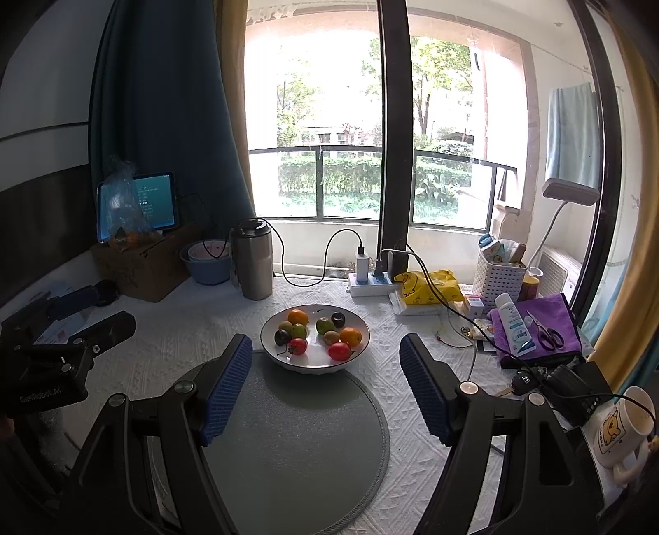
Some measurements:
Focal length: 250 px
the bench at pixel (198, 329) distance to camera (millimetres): 440
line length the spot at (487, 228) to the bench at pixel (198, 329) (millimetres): 2297
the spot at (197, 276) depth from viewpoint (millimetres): 574
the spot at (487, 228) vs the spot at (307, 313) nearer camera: spot at (307, 313)
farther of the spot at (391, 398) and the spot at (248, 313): spot at (248, 313)
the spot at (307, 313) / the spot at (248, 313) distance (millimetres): 129
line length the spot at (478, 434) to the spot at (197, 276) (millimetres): 637
